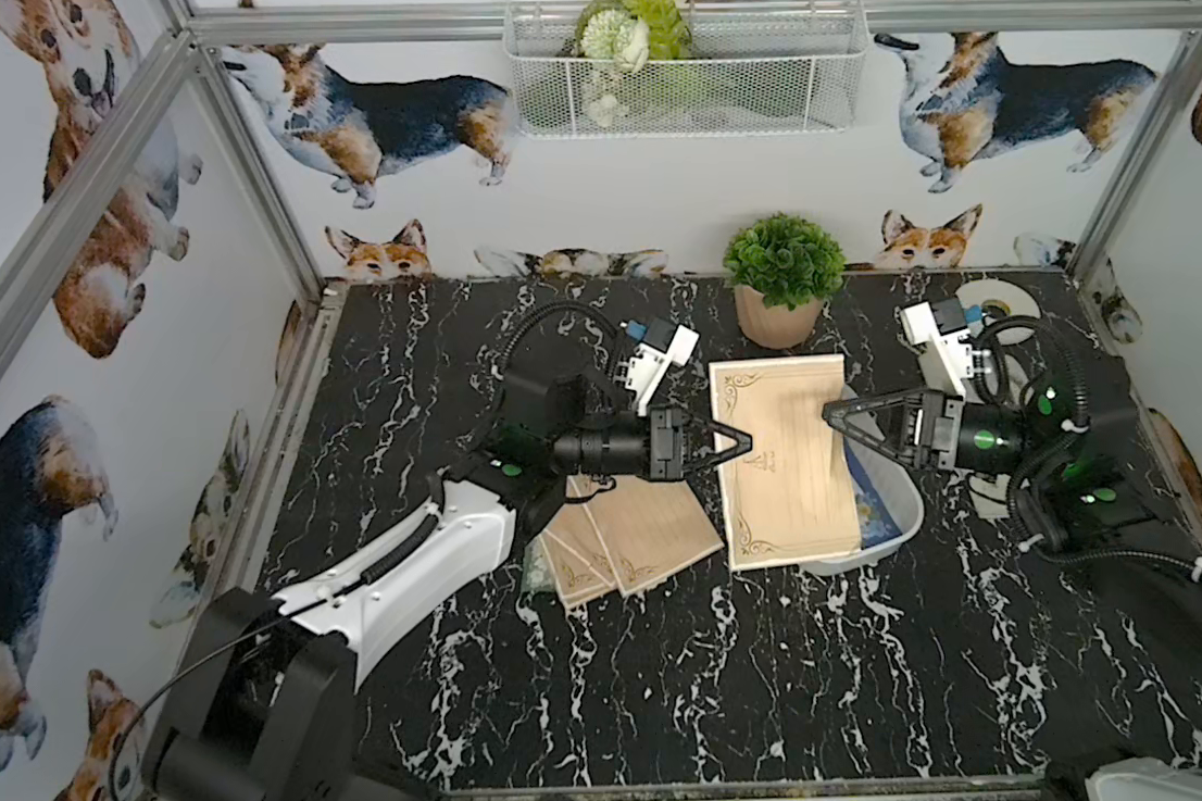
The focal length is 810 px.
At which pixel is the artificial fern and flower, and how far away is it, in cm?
(617, 37), 83.7 cm
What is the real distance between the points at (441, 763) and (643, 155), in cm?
77.0
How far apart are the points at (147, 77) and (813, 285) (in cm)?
78.3
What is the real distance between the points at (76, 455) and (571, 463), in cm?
47.4
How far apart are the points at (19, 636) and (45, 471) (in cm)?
13.8
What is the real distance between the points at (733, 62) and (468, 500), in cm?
53.4
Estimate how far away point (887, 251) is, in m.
1.255
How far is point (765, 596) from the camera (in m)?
0.917
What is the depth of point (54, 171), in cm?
74.2
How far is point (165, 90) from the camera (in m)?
0.891
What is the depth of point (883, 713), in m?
0.839
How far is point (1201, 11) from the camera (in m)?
0.943
